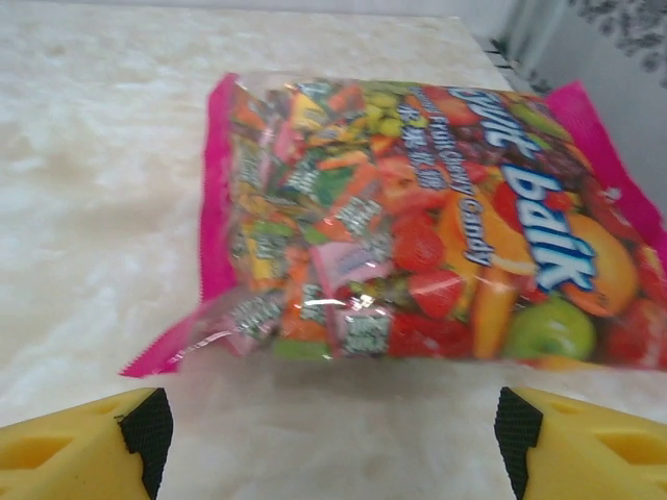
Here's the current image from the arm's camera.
From the viewpoint of this photo, the spot at pixel (x=171, y=276) is 0.206 meters away.
distance from the candy bag near (x=417, y=271) to the spot at pixel (x=374, y=406) is roughly 0.063 meters
The camera is separated from the candy bag near (x=417, y=271) by 0.165 meters.
From the camera's viewpoint, the closer of the spot at pixel (x=525, y=42) and the spot at pixel (x=250, y=131) is the spot at pixel (x=250, y=131).
From where the picture was taken, the spot at pixel (x=374, y=406) is about 0.178 meters away.
Between the spot at pixel (x=283, y=442) and the spot at pixel (x=56, y=275), the more distant from the lens is the spot at pixel (x=56, y=275).
